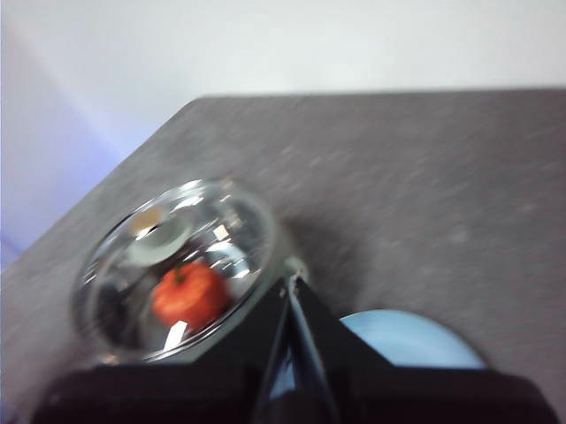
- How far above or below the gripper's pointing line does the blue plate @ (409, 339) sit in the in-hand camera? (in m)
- A correction of 0.198 m down.
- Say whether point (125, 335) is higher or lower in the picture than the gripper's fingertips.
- Point (125, 335) is lower in the picture.
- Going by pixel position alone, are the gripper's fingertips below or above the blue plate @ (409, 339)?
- In the frame, the gripper's fingertips are above the blue plate @ (409, 339).
